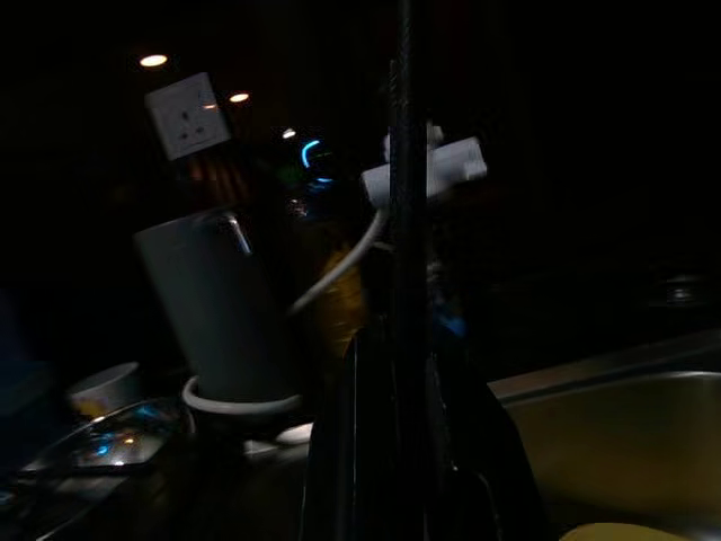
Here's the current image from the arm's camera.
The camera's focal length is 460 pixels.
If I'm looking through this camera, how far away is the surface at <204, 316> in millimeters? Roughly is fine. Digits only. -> 467
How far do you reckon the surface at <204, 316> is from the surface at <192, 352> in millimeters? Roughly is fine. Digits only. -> 51
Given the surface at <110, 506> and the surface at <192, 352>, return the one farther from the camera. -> surface at <192, 352>
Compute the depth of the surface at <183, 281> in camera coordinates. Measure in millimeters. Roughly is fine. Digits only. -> 463
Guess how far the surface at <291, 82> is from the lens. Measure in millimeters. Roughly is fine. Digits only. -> 525
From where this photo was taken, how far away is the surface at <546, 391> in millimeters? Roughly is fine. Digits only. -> 439
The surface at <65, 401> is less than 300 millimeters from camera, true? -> no
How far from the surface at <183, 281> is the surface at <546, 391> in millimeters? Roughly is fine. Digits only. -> 383
